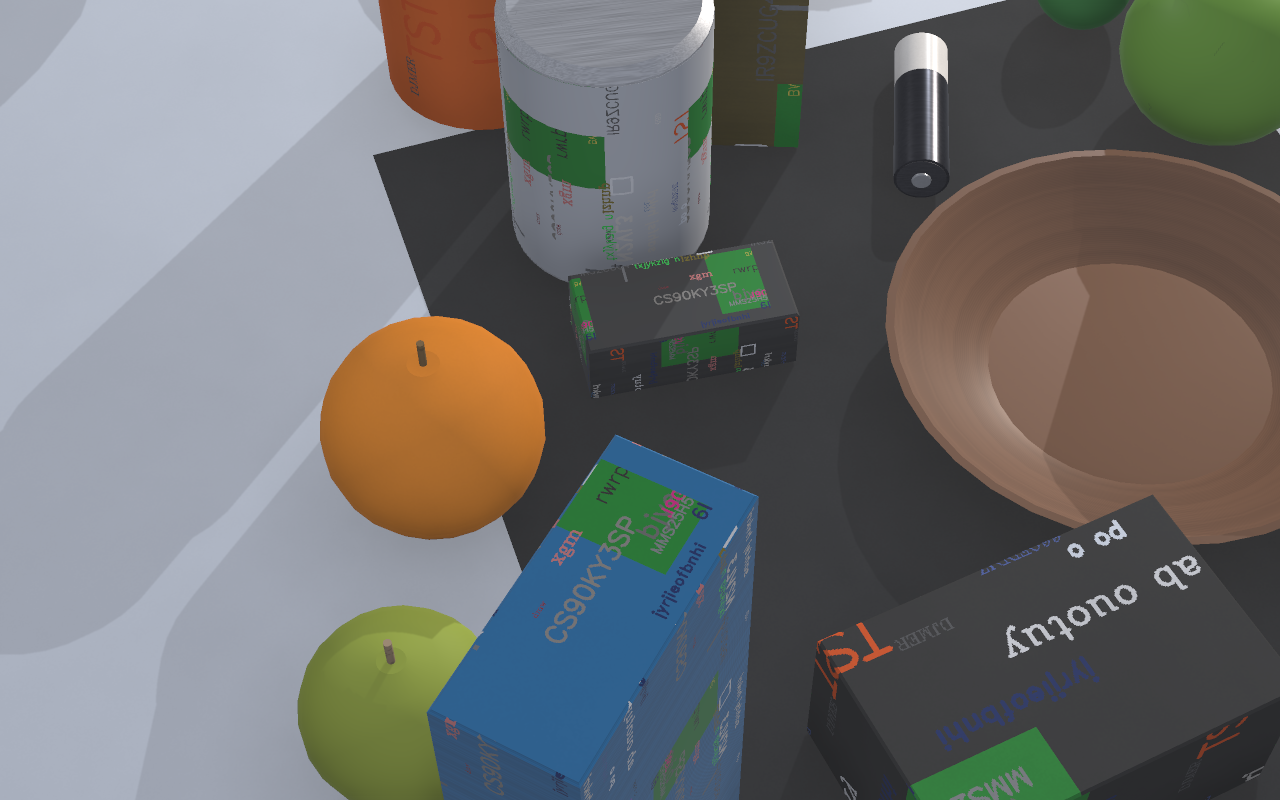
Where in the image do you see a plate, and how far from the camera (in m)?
(1102, 338), 0.708 m

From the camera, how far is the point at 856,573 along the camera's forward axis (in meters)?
0.654

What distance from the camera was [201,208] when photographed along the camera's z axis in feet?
2.484

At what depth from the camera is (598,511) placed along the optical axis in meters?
0.468

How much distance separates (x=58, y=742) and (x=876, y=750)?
25.6 centimetres

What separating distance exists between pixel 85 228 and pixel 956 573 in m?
0.352

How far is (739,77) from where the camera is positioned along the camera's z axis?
2.441 ft

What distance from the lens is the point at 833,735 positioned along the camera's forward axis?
0.594 m

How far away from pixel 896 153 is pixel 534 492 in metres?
0.197

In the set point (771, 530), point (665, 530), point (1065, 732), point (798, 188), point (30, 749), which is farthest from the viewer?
point (798, 188)

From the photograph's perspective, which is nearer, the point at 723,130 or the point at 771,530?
the point at 771,530

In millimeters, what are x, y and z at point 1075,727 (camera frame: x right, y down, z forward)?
(122, 92, 557)

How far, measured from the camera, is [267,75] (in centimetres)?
80.1

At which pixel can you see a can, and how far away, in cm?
(607, 128), 65.9 cm

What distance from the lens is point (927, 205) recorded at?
29.67 inches

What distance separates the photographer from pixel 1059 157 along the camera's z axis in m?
0.734

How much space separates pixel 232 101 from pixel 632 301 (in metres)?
0.208

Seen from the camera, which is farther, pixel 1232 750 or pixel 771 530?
pixel 771 530

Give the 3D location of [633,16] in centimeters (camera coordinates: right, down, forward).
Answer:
(-0.2, -12.7, 65.7)
